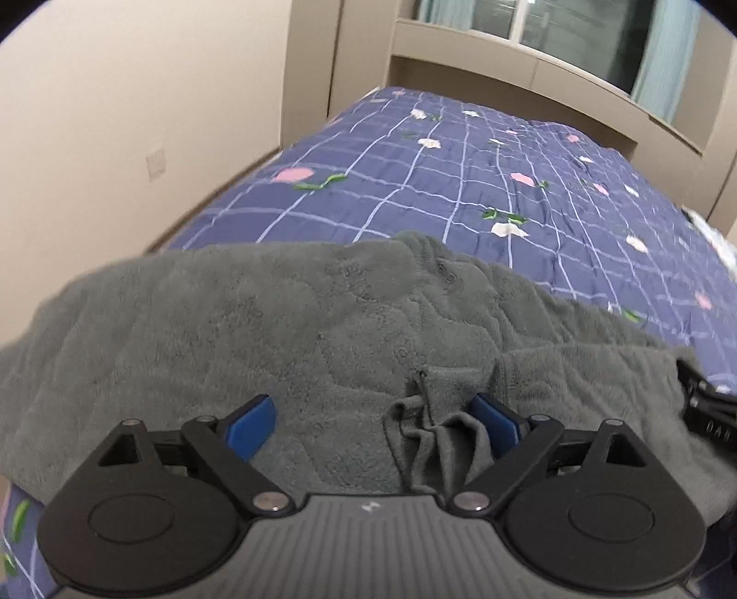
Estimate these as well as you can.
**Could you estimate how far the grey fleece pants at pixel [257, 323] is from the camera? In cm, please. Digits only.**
16.3

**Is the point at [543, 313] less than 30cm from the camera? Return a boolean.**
true

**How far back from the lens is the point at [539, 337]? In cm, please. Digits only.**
19.0

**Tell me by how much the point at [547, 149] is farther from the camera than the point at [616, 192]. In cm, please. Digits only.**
12.6

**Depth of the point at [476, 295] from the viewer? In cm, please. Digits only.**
20.3

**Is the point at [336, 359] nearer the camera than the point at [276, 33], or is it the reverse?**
point at [336, 359]

